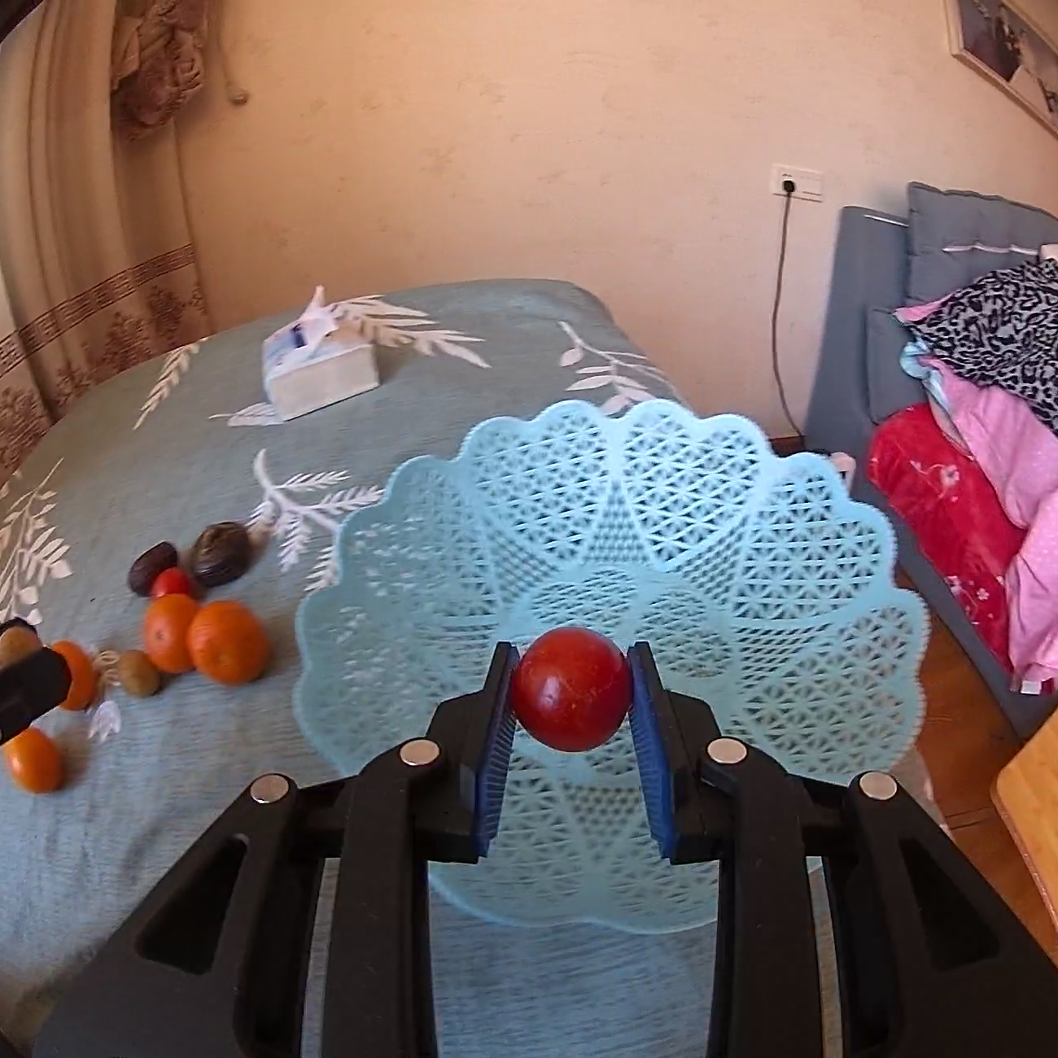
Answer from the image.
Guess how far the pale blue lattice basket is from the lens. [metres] 0.235
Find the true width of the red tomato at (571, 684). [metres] 0.026
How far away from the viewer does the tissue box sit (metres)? 0.348
